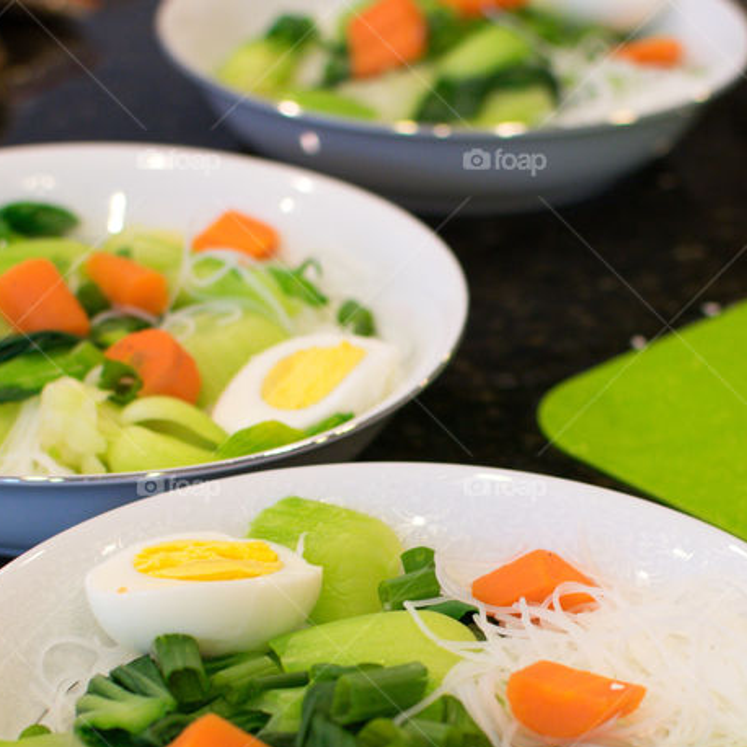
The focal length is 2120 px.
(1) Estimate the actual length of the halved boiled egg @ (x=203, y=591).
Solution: around 55 millimeters
